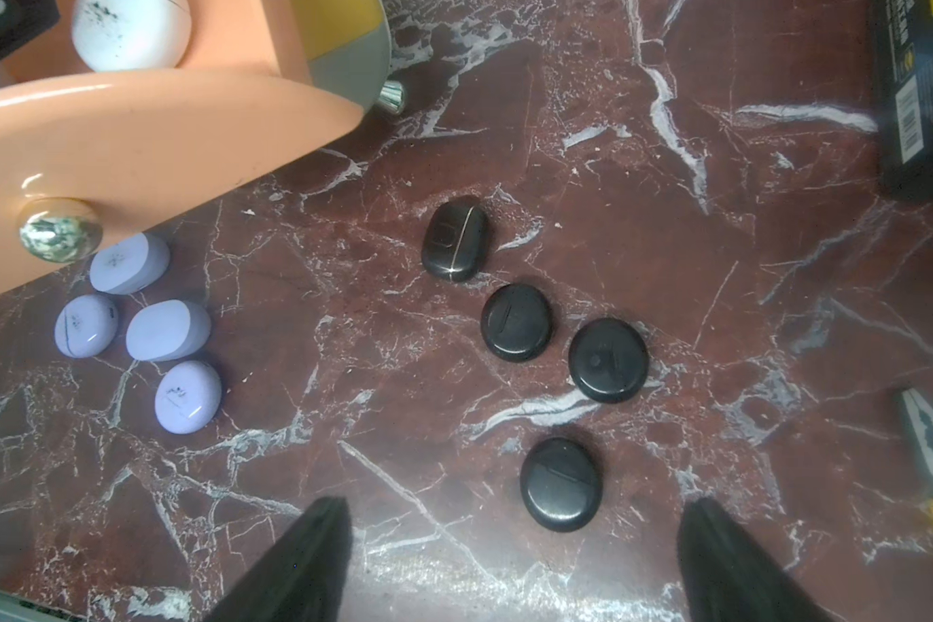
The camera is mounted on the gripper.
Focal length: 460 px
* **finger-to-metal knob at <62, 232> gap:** 18 centimeters
